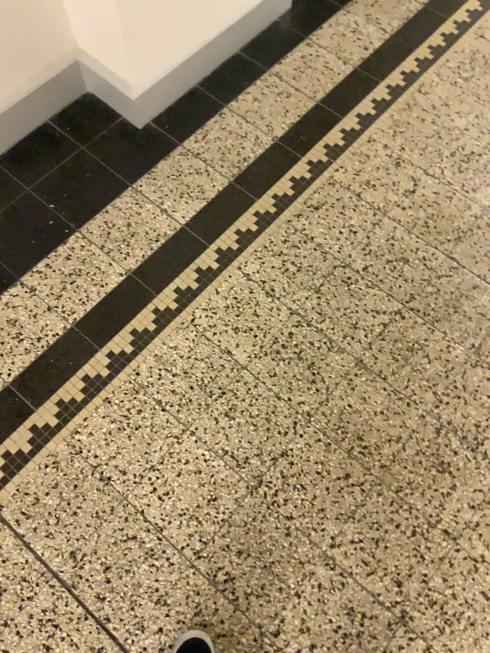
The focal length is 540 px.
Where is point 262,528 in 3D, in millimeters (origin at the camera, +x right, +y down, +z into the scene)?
(41, 454, 1177)

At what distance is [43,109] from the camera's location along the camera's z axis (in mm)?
1591

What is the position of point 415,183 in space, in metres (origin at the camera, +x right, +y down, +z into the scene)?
(0.50, -0.40, 1.57)

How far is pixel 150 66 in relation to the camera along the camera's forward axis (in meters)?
1.52

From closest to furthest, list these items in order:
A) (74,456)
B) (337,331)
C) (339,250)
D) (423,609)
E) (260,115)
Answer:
(423,609) < (74,456) < (337,331) < (339,250) < (260,115)

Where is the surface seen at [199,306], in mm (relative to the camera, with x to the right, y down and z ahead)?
(-116, -36, 1395)

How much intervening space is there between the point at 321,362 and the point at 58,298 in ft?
2.28

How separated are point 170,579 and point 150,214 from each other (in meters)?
0.93

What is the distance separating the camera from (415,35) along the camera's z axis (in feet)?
6.02

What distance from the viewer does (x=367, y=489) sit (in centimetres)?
121

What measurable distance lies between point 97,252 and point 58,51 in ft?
1.97

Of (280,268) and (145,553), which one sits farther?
(280,268)

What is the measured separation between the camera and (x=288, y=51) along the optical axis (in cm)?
178

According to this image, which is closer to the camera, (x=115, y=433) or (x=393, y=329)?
(x=115, y=433)

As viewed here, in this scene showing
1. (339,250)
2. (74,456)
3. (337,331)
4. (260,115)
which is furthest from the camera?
(260,115)

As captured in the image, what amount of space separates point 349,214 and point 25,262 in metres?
0.90

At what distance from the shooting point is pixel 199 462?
1236mm

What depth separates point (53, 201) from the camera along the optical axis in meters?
1.52

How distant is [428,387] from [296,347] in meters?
0.34

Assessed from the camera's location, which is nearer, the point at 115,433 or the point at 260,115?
the point at 115,433

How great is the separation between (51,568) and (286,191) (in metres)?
1.12

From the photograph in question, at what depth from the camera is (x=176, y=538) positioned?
3.83ft

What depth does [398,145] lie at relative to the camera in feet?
5.35
